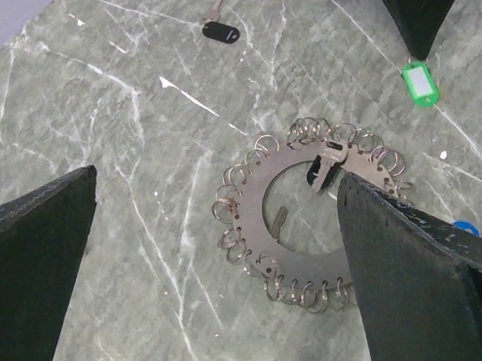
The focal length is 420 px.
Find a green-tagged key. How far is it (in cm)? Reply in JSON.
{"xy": [421, 84], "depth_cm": 38.6}
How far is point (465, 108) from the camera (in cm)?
36.9
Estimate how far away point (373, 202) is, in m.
0.113
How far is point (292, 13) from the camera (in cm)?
48.5
